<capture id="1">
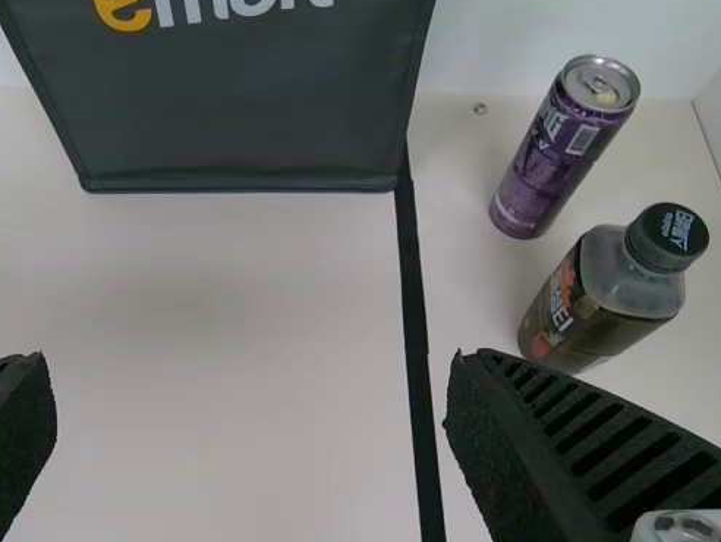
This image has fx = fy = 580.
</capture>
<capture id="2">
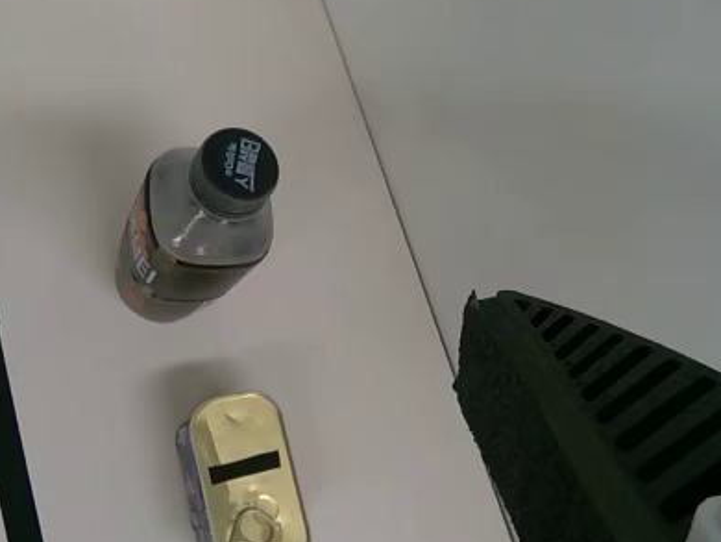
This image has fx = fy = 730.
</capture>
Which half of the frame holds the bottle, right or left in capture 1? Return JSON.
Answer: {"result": "right"}
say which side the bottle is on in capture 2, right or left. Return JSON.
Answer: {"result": "left"}
